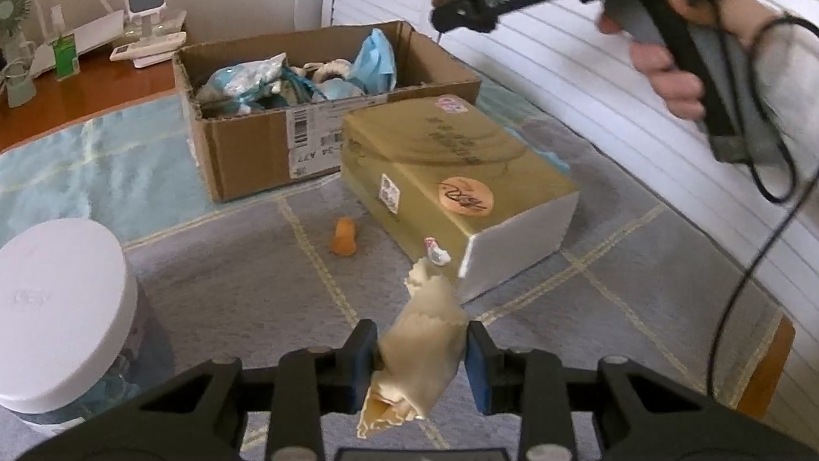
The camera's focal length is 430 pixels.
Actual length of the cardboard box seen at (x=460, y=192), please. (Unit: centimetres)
~15.3cm
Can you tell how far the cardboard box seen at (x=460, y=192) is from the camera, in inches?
~9.0in
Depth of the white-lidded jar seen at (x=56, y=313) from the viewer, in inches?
~4.9in
